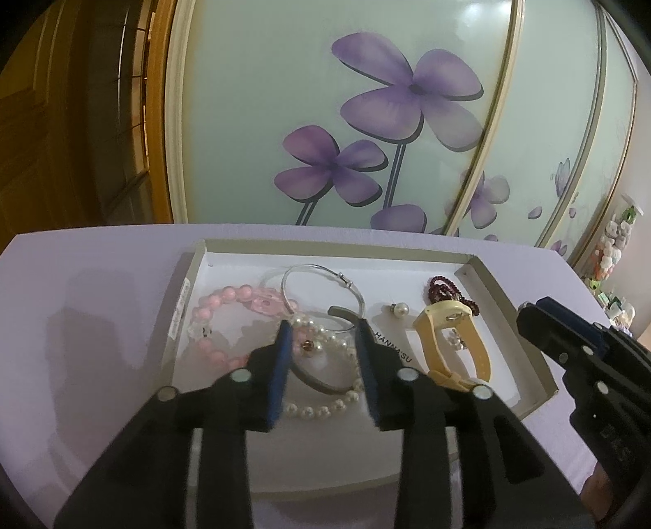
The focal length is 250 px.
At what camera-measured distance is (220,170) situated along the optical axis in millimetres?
532

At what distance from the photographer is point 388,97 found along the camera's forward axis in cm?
48.0

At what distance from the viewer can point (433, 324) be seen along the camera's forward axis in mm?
187

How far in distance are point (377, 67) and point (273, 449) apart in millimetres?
643

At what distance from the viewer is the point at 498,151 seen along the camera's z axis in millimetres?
634

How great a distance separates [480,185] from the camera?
0.723 m

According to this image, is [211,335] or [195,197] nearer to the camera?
[211,335]

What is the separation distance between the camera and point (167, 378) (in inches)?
4.53

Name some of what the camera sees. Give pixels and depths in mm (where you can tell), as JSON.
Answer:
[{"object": "pearl bracelet", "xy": [325, 404]}, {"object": "pink bracelet", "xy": [217, 322]}, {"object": "white tray", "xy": [526, 359], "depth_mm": 174}, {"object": "lilac table", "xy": [100, 294]}, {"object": "small pearl earring", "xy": [307, 345], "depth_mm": 165}]

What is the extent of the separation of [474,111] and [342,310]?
0.689 m

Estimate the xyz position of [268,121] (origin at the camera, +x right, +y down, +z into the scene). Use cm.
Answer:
(-12.4, -31.2, 48.0)

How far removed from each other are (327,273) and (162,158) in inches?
19.58

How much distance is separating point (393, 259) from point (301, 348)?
0.135 m

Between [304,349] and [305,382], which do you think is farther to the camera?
[304,349]

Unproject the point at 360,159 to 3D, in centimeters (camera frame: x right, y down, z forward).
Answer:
(8.6, -25.8, 58.2)

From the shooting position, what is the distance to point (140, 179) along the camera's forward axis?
1906 mm

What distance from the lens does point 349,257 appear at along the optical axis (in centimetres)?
24.0

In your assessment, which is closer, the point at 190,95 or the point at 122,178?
the point at 190,95
